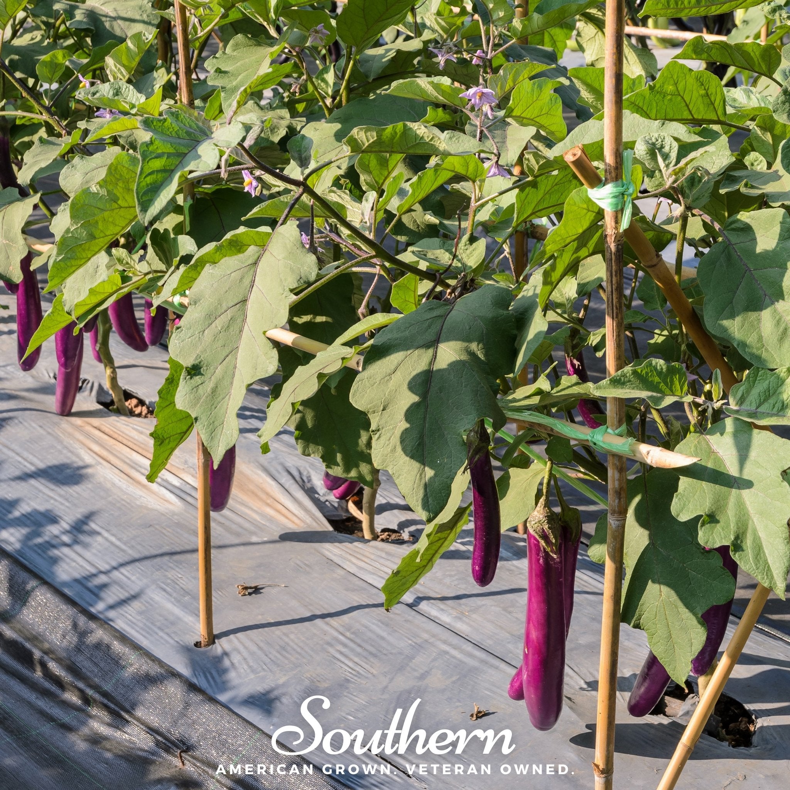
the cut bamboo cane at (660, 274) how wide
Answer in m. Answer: Something like 0.02 m.
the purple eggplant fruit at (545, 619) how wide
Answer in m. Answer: Something like 0.04 m.
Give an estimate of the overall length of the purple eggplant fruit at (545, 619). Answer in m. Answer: Roughly 0.23 m at its longest.
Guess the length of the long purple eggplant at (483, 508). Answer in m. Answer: Maybe 0.15 m.
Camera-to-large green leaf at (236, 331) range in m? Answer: Roughly 1.19 m.
